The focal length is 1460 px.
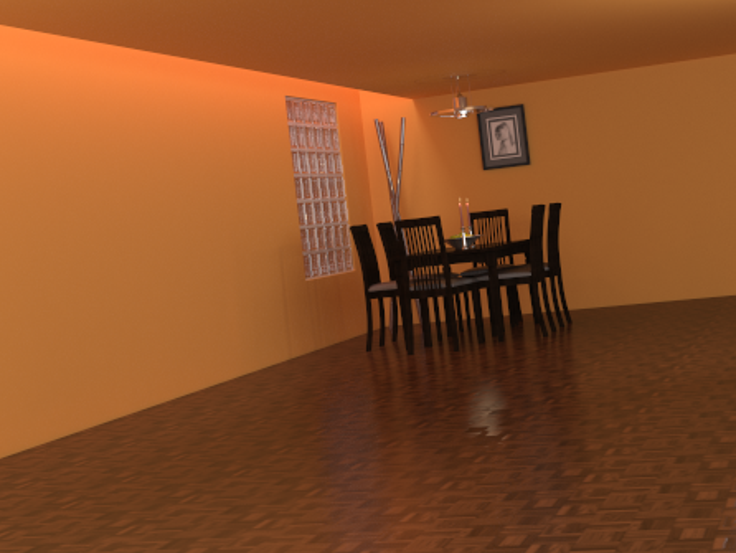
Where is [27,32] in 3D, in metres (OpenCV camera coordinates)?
(-1.55, -1.11, 6.58)

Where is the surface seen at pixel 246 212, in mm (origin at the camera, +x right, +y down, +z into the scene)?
(-739, -393, 8883)

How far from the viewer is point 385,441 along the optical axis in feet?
17.6

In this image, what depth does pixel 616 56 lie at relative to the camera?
9676mm

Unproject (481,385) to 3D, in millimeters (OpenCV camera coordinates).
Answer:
(518, 498, 6767)

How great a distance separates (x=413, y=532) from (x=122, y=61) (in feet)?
14.2

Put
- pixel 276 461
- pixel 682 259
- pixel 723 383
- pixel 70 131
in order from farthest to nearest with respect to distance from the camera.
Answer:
pixel 682 259, pixel 70 131, pixel 723 383, pixel 276 461

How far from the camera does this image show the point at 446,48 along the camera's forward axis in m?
8.08

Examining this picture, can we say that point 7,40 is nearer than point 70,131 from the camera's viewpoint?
Yes

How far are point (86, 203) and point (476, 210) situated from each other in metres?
4.66

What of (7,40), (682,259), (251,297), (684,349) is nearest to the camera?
(7,40)

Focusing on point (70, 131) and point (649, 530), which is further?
point (70, 131)

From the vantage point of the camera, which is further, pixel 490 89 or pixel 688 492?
pixel 490 89

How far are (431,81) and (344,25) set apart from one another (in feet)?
10.8

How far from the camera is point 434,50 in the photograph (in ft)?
26.5

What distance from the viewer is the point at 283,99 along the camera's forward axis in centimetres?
968

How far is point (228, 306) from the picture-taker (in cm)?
848

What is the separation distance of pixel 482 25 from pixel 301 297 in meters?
2.94

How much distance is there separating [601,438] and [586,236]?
608 cm

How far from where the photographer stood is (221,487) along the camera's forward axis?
4741mm

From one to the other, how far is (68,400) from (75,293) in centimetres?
51

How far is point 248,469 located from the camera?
5.05 m

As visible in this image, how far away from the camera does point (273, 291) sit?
9.18 m
